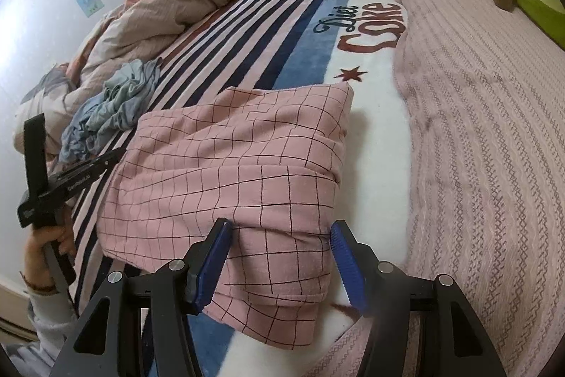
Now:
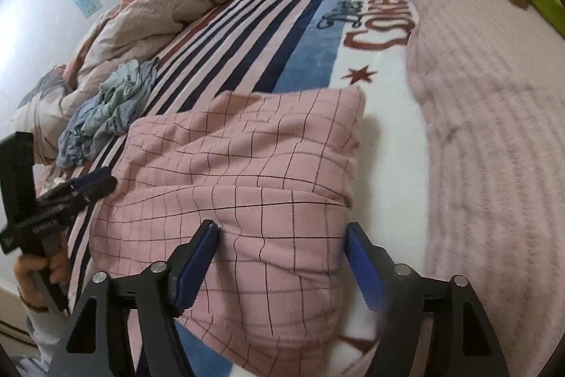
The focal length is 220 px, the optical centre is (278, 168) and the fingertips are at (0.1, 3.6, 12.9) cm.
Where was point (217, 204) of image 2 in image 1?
[222, 182]
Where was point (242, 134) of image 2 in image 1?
[244, 123]
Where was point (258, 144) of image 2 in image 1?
[258, 130]
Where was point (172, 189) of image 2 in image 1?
[180, 172]
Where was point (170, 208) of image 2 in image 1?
[179, 189]
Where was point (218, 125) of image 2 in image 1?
[223, 116]
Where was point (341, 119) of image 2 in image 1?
[329, 109]
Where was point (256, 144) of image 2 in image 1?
[257, 130]
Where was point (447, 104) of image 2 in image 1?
[426, 98]
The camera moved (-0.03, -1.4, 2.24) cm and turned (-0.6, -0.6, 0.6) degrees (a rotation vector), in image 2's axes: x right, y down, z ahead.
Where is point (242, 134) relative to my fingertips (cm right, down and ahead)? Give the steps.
Same point in image 1: (244, 123)
Lens distortion: small
Without the rotation = (244, 123) rotated by (0.6, 0.6, -0.6) degrees = (246, 121)
Parallax in y = 121 − 134 = -13 px
Pixels from centre = 121 − 168 = -47 px
Depth = (focal length × move down − pixels from centre × move ahead) ÷ parallax = (220 × (-1.4) − (-47) × 2.24) ÷ (-13) = (-308 − (-105.28)) ÷ (-13) = -202.72 ÷ (-13) = 15.6 cm
Right of the camera = (x − centre x) × depth ÷ focal length = (242 − 278) × 15.6 ÷ 220 = -2.6 cm
Down from the camera = (y − centre y) × depth ÷ focal length = (134 − 168) × 15.6 ÷ 220 = -2.4 cm
From the fingertips = (right, down, depth) − fingertips = (-2.6, -2.4, 15.6) − (0.1, 3.6, 12.9) = (-2.7, -6.0, 2.7) cm
If I closed now, would that point be between the fingertips? no
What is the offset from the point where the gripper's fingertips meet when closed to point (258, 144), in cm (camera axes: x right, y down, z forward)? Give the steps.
Same point in image 1: (258, 130)
Lens distortion: small
Without the rotation = (258, 130) rotated by (0.6, 0.6, -0.6) degrees = (260, 128)
Parallax in y = 128 − 144 = -16 px
Pixels from centre = 128 − 168 = -40 px
Depth = (focal length × move down − pixels from centre × move ahead) ÷ parallax = (220 × (-1.4) − (-40) × 2.24) ÷ (-16) = (-308 − (-89.6)) ÷ (-16) = -218.4 ÷ (-16) = 13.7 cm
Right of the camera = (x − centre x) × depth ÷ focal length = (258 − 278) × 13.7 ÷ 220 = -1.2 cm
Down from the camera = (y − centre y) × depth ÷ focal length = (144 − 168) × 13.7 ÷ 220 = -1.5 cm
From the fingertips = (right, down, depth) − fingertips = (-1.2, -1.5, 13.7) − (0.1, 3.6, 12.9) = (-1.3, -5.1, 0.8) cm
If I closed now, would that point be between the fingertips? no
